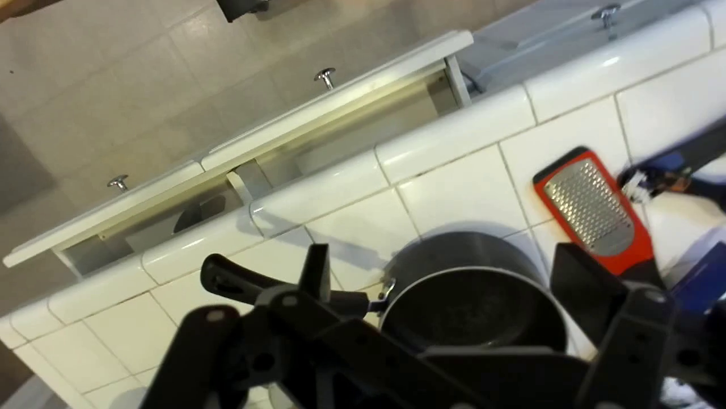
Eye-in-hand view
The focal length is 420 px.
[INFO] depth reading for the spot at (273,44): 133.2 cm
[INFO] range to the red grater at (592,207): 42.6 cm
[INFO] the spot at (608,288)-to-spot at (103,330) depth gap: 42.1 cm
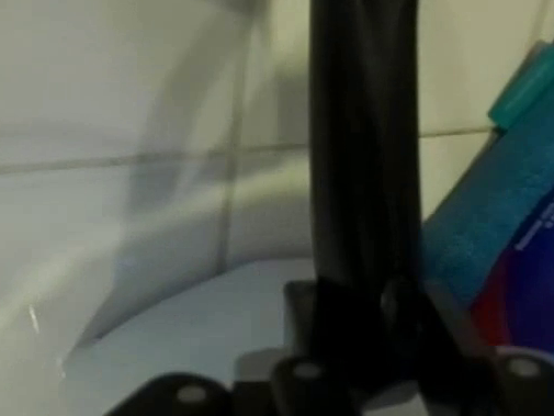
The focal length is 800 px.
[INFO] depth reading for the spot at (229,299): 27.5 cm
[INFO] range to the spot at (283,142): 27.7 cm
